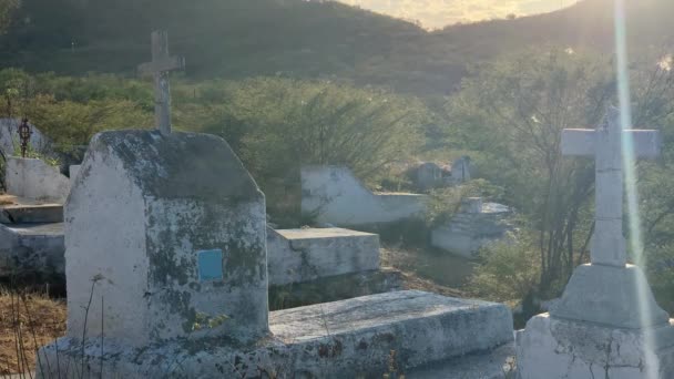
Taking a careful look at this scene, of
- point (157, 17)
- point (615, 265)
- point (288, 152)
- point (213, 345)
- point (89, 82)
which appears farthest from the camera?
point (157, 17)

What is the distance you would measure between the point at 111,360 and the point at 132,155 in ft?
2.95

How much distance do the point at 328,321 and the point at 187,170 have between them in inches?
48.9

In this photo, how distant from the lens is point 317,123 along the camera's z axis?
50.2 feet

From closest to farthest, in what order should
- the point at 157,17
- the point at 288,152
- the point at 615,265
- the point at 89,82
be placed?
the point at 615,265, the point at 288,152, the point at 89,82, the point at 157,17

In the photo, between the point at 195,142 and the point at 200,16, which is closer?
the point at 195,142

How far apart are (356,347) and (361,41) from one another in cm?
5573

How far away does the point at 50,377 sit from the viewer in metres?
3.55

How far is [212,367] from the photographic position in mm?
3332

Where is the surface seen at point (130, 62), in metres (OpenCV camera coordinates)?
(-12.26, -7.53, 45.69)

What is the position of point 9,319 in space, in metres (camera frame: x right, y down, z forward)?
(-2.47, 0.98, 5.81)

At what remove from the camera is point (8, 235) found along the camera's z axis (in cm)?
786

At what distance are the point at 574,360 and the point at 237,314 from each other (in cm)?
185

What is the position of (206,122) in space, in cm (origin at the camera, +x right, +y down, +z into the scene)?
(-278, -143, 1642)

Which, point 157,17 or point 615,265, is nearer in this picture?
point 615,265

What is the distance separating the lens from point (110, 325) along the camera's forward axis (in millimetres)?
3469

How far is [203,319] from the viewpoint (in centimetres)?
334

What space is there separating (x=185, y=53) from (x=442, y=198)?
38851 millimetres

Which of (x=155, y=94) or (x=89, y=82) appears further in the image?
(x=89, y=82)

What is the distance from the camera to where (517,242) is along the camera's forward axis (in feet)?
39.6

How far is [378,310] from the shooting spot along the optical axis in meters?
4.55

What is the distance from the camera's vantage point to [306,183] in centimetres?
1362

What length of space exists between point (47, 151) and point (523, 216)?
861cm
